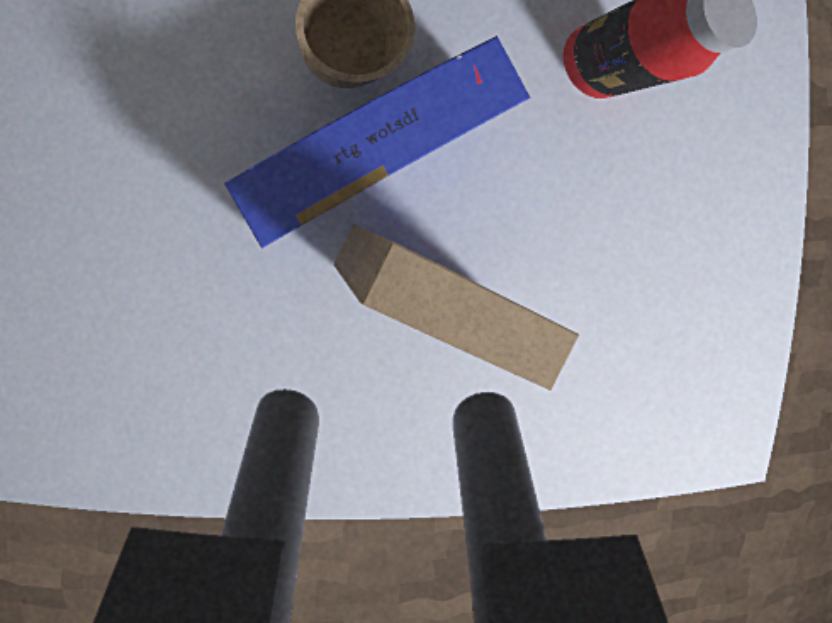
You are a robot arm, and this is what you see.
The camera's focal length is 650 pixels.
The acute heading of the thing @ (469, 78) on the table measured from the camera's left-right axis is 29 degrees.
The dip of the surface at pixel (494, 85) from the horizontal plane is 0 degrees.
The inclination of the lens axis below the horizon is 74 degrees.
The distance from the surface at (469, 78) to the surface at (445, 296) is 4 inches.
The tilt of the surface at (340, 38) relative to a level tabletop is 0 degrees.
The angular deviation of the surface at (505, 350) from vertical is 90 degrees.
